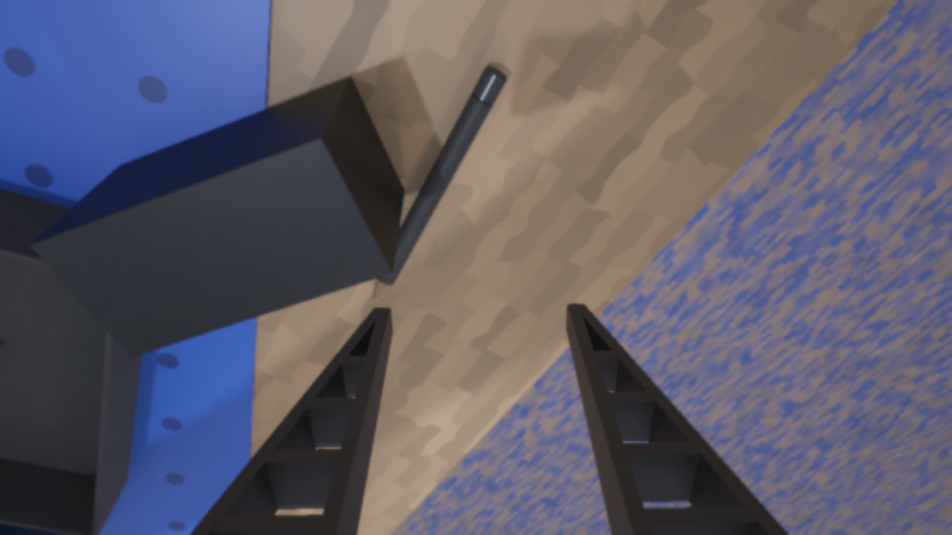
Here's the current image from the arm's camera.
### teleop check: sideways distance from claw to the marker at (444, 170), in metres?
left: 0.015 metres

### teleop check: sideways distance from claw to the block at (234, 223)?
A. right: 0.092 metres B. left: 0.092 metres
B

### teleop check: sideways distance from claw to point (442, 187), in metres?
left: 0.016 metres

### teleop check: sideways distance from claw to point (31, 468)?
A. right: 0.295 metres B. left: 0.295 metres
B

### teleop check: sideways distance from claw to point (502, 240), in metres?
right: 0.014 metres

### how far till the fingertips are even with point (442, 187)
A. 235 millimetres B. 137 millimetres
B

